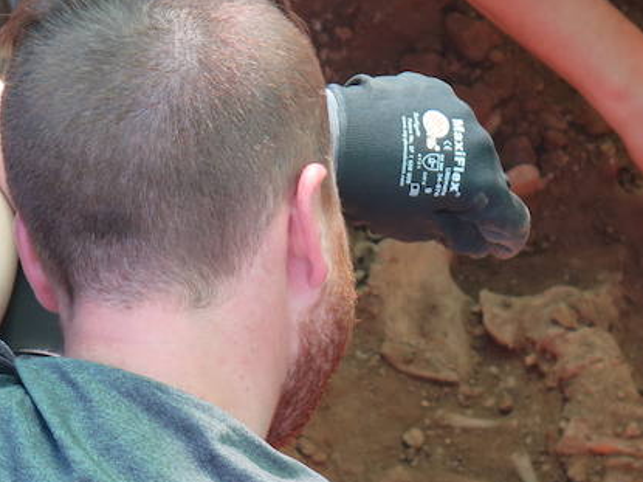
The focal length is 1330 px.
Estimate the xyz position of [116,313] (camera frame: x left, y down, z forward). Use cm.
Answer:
(21, 8, 141)

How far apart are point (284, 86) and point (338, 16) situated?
1513 millimetres

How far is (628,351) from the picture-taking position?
2680 mm

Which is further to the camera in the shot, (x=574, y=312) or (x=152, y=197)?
(x=574, y=312)

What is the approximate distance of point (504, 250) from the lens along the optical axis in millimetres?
2092

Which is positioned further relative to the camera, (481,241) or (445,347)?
(445,347)

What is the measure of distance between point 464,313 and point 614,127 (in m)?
0.48

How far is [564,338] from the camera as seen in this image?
257 cm

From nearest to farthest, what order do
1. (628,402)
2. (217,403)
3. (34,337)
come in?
(217,403) < (34,337) < (628,402)

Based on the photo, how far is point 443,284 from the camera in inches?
107

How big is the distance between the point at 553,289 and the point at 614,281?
0.15 m

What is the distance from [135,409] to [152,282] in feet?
0.53

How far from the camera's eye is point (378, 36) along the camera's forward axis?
2.94m

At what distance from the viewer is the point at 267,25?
1505 millimetres

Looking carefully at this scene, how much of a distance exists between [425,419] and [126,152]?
1342mm

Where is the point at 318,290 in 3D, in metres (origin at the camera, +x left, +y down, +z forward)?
(0.00, 0.06, 1.49)

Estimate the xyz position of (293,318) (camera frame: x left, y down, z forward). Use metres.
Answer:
(0.03, 0.09, 1.48)

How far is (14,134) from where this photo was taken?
148 centimetres

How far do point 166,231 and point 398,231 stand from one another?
669mm

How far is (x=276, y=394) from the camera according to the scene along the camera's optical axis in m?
1.46

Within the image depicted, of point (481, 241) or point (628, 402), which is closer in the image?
point (481, 241)

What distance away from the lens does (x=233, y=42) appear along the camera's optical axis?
1.46m

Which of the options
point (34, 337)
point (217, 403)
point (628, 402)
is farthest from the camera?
point (628, 402)
